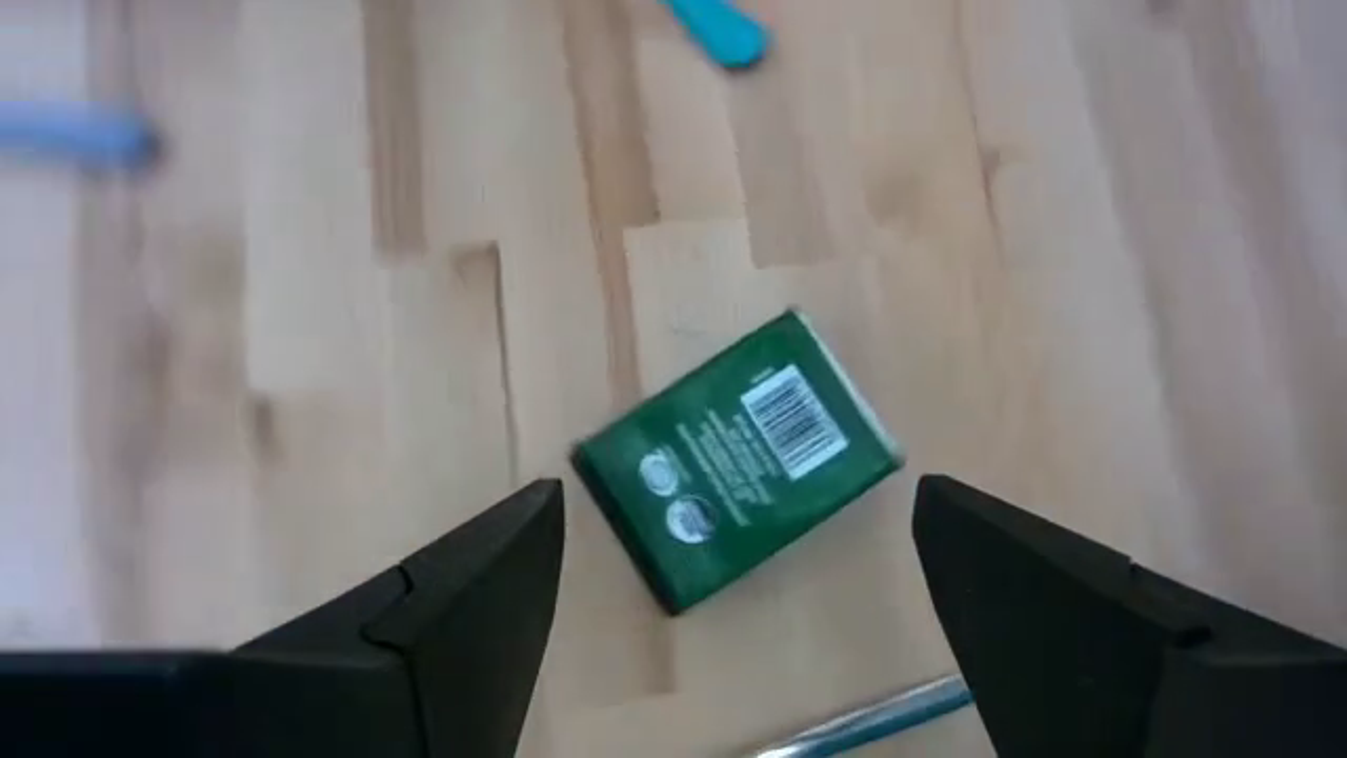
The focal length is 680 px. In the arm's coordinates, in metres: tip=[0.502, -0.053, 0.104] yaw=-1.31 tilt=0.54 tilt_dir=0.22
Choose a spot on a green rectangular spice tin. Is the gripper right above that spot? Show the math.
Green rectangular spice tin: pixel (741, 455)
Where the gripper would land: (711, 511)
Gap right in the image ~ 0.009 m
Gap up in the image ~ 0.016 m
Image right, in the arm's axes = (cos(yaw), sin(yaw)) = (cos(-1.31), sin(-1.31)) = (0.258, -0.966)
Image up, in the arm's axes = (-sin(yaw), cos(yaw)) = (0.966, 0.258)
Move = gap right * image right + gap up * image up = 0.009 * (0.258, -0.966) + 0.016 * (0.966, 0.258) = (0.018, -0.005) m
New position = tip + move = (0.502, -0.053) + (0.018, -0.005) = (0.520, -0.058) m
Length of the move = sqrt(0.018**2 + (-0.005)**2) = 0.019 m
Lined up (within 0.02 m)? 0.019 < 0.02, so yes
